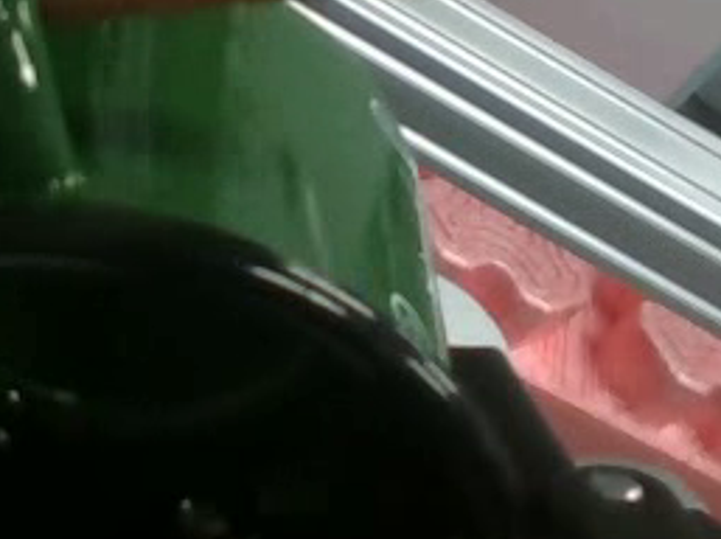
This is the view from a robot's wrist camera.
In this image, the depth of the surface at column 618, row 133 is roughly 79 cm.
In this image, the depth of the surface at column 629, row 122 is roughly 80 cm.
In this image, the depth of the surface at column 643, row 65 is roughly 98 cm.
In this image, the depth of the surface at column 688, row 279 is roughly 82 cm.
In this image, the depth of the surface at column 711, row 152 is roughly 82 cm.
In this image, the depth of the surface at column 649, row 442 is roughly 100 cm.
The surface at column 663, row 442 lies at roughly 101 cm from the camera.
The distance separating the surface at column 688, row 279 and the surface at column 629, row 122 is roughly 8 cm.
